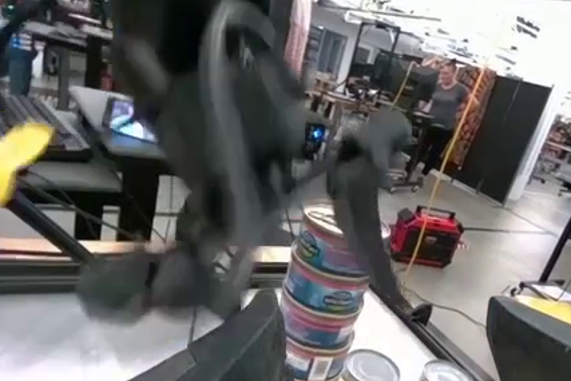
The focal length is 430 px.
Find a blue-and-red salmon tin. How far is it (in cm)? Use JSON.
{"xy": [330, 293], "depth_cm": 40.9}
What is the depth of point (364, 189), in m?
0.222
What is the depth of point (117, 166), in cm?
91.7
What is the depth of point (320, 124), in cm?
535.1
